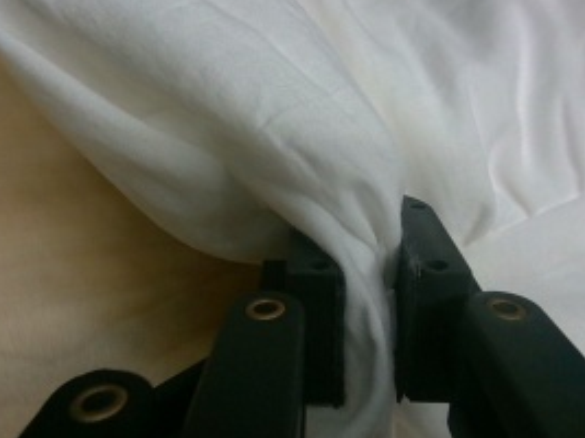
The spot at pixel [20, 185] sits 137 mm from the camera.
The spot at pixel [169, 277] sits 114 mm from the camera.
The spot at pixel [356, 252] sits 86 mm from the camera.
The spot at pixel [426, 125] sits 184 mm from the camera.
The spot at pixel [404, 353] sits 79 mm from the camera.
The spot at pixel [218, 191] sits 99 mm from the camera.
